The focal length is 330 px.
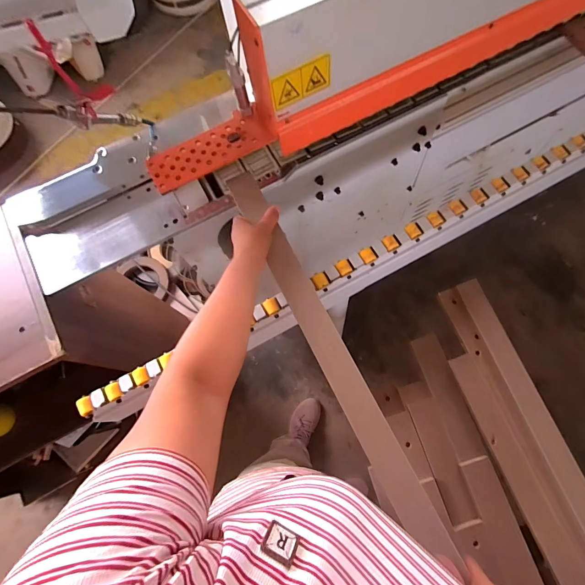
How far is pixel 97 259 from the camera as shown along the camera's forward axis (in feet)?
2.166

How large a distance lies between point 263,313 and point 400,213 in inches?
30.79

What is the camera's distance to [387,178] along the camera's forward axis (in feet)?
2.994

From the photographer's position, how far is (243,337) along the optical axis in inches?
18.04

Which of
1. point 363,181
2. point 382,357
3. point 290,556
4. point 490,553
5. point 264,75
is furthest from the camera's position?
point 382,357

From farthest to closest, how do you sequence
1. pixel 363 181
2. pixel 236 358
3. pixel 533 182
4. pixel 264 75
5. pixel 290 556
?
1. pixel 363 181
2. pixel 533 182
3. pixel 264 75
4. pixel 236 358
5. pixel 290 556

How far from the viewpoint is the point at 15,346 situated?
618 millimetres

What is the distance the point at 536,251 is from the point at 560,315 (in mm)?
383

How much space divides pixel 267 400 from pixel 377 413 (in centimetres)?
112.7

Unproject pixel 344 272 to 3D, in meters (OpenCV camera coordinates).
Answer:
(0.098, -0.035, 0.604)

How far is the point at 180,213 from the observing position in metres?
0.676

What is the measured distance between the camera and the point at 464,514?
606mm

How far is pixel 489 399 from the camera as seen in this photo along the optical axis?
648mm

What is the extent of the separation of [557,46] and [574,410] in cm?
158.0

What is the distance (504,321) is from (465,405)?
3.722ft

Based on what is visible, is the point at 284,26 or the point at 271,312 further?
the point at 271,312

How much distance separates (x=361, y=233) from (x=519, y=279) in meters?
0.978

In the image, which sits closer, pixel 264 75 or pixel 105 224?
pixel 264 75

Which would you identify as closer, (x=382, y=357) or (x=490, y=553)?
(x=490, y=553)

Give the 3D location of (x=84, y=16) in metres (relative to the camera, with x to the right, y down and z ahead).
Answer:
(-0.269, -0.358, 0.477)

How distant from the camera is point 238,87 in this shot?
0.588 meters

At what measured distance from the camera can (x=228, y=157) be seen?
62.3 centimetres

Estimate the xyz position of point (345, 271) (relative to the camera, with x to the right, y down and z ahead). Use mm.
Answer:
(100, -36, 604)
